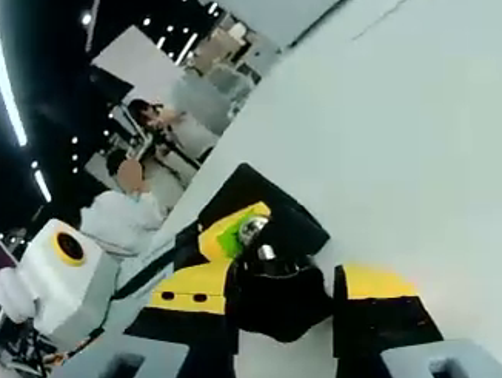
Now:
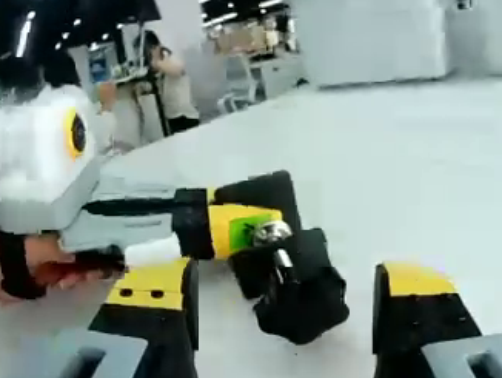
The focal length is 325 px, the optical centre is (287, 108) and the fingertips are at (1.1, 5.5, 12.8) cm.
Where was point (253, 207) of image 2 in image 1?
[236, 213]
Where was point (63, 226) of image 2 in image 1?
[100, 322]
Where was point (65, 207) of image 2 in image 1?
[93, 307]
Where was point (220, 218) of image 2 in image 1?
[209, 240]
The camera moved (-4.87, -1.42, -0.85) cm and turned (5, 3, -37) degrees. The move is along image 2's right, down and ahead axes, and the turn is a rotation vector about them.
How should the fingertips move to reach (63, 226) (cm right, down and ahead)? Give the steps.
Match in image 1: (100, 322)
Lens distortion: too large to triangulate
Depth by eye ≈ 14.1 cm
Right of the camera ≈ -12.5 cm
Down from the camera ≈ 6.6 cm
From the fingertips = (right, down, depth) − fingertips = (-12.5, 6.6, 14.1) − (1.1, 5.5, 12.8) = (-13.6, 1.1, 1.3) cm
Between the fingers? no
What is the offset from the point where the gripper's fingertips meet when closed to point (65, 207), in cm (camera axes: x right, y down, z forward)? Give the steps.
Match in image 1: (93, 307)
Lens distortion: too large to triangulate
Depth by eye ≈ 14.6 cm
Right of the camera ≈ -12.6 cm
Down from the camera ≈ 5.6 cm
From the fingertips = (right, down, depth) − fingertips = (-12.6, 5.6, 14.6) − (1.1, 5.5, 12.8) = (-13.7, 0.1, 1.8) cm
Between the fingers? no
